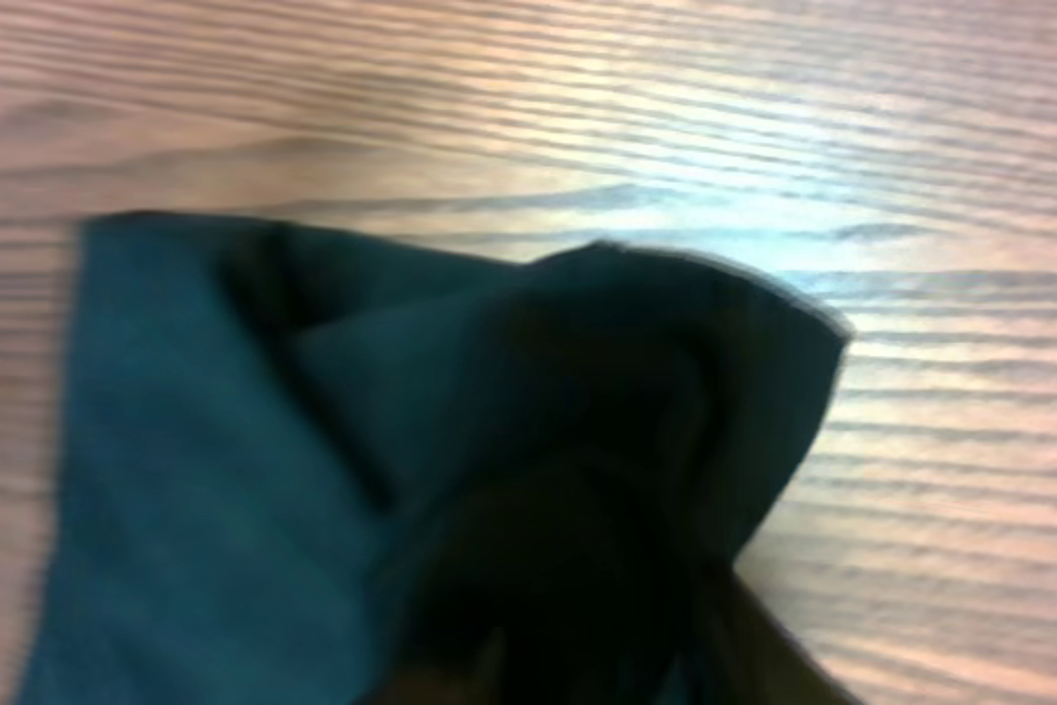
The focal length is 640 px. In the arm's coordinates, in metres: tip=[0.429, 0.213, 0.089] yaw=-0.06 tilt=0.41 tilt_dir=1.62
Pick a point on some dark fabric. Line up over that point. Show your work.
Dark fabric: pixel (419, 449)
Where the gripper would land: (624, 462)
Gap right in the picture ≈ -0.056 m
Gap up in the picture ≈ 0.006 m
Picture right, in the arm's axes = (cos(yaw), sin(yaw)) = (cos(-0.06), sin(-0.06)) = (0.998, -0.060)
Picture up, in the arm's axes = (-sin(yaw), cos(yaw)) = (0.060, 0.998)
Move = gap right * picture right + gap up * picture up = -0.056 * (0.998, -0.060) + 0.006 * (0.060, 0.998) = (-0.056, 0.009) m
Target = tip + move = (0.429, 0.213) + (-0.056, 0.009) = (0.373, 0.222) m
Length of the move = sqrt((-0.056)^2 + 0.009^2) = 0.057 m
Already lined up (within 0.02 m)? 0.057 >= 0.02, so no
